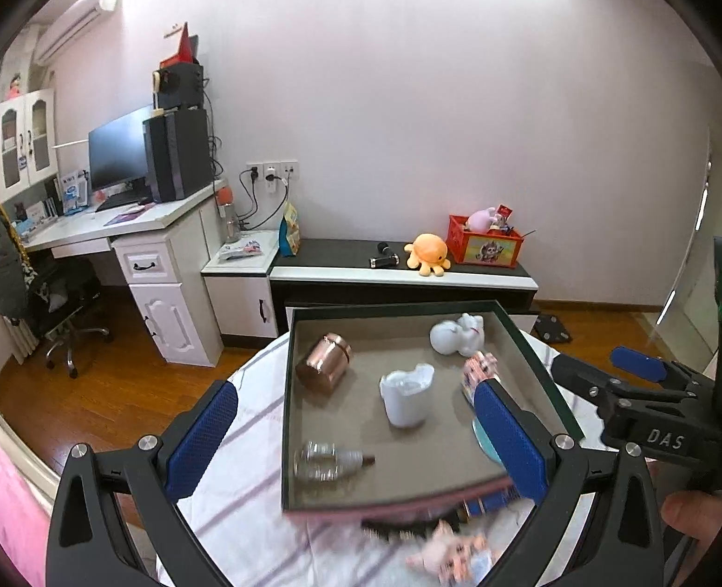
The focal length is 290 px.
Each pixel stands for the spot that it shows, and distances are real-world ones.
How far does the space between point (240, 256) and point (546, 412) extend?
1.175 m

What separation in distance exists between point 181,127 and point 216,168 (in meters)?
0.377

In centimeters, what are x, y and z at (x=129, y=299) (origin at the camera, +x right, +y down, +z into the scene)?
(-162.0, 3.4, 152.2)

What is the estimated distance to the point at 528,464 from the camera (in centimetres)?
6.2

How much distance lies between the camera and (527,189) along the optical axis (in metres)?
1.248

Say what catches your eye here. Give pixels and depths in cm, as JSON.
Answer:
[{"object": "white figurine", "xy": [458, 335], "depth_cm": 33.6}, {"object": "shallow dark-rimmed tray", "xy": [288, 402], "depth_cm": 23.8}, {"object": "low black-and-white cabinet", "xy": [402, 276], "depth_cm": 111.5}, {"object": "desk", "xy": [128, 225], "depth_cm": 75.1}, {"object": "table", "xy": [249, 527], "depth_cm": 17.0}, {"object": "pink block toy", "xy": [479, 372], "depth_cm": 27.4}]

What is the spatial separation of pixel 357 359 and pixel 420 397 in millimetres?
112

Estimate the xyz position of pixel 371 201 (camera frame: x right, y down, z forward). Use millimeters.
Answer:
(51, -432, 1303)

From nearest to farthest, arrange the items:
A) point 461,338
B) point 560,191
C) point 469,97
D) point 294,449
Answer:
point 294,449, point 461,338, point 469,97, point 560,191

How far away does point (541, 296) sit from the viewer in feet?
5.310

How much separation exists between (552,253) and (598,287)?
65.2 cm

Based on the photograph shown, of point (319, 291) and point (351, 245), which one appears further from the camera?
point (351, 245)

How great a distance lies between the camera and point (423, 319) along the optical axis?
0.370 m

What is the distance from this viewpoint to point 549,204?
128.6cm

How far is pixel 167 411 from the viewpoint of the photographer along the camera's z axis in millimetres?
941

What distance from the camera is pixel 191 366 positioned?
116.4 centimetres

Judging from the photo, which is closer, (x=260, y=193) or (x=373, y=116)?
(x=373, y=116)

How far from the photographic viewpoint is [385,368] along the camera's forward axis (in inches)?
13.32
